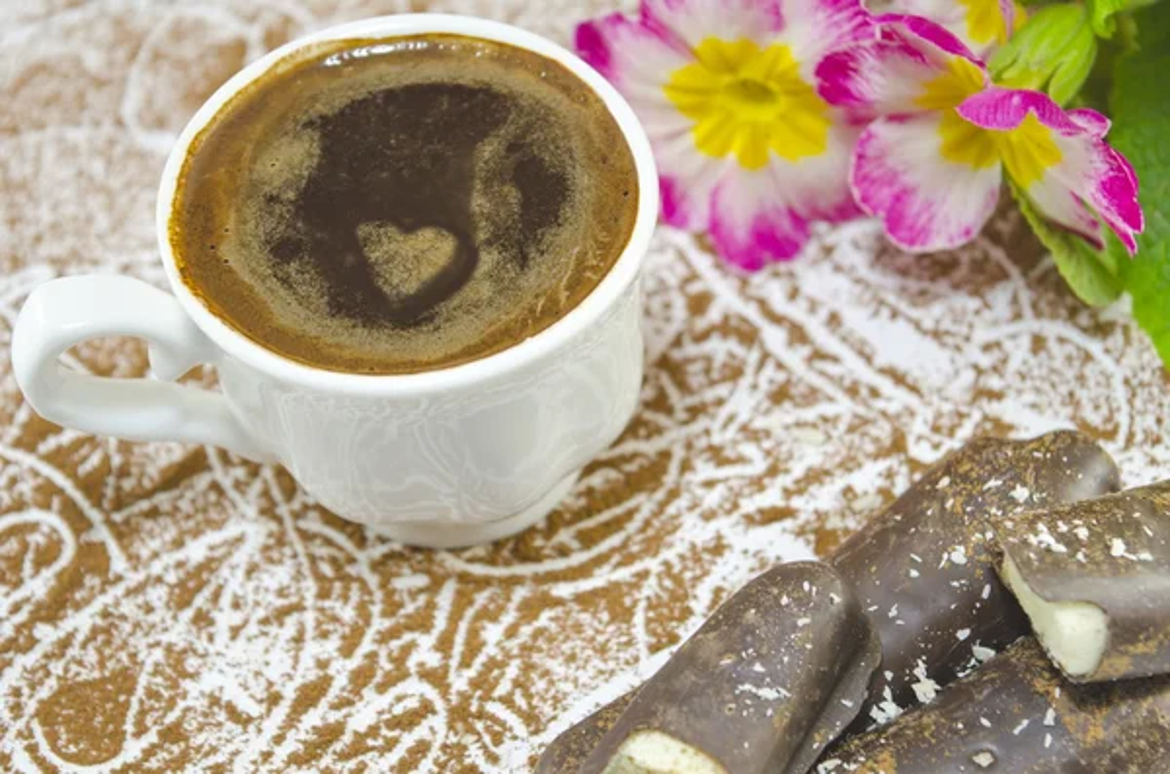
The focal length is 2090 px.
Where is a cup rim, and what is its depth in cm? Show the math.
Pixel: (465, 369)
Edge pixels: (164, 256), (656, 178)
Apparent span = sqrt((656 - 164)^2 + (256 - 178)^2) = 498 px
Real span: about 6.1 cm
Distance from the camera = focal length * real span / apparent span = 2090 * 6.1 / 498 = 25.6 cm
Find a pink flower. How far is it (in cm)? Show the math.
Pixel: (970, 145)
Edge pixels: (818, 75), (1141, 219)
Apparent span = sqrt((1141 - 818)^2 + (219 - 75)^2) = 354 px
Real span: about 5.1 cm
Distance from the camera = focal length * real span / apparent span = 2090 * 5.1 / 354 = 30.1 cm
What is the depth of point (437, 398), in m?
0.251
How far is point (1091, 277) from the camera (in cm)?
30.2
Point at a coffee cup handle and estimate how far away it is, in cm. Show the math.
Pixel: (121, 396)
Edge pixels: (22, 310), (272, 457)
Apparent span = sqrt((272 - 22)^2 + (457 - 310)^2) = 290 px
Real span: about 3.7 cm
Distance from the camera = focal length * real span / apparent span = 2090 * 3.7 / 290 = 26.7 cm
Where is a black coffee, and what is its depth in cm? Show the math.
Pixel: (404, 203)
Edge pixels: (170, 234), (634, 172)
Apparent span = sqrt((634 - 170)^2 + (234 - 172)^2) = 468 px
Real span: about 6.1 cm
Distance from the camera = focal length * real span / apparent span = 2090 * 6.1 / 468 = 27.2 cm
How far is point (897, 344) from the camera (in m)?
0.310
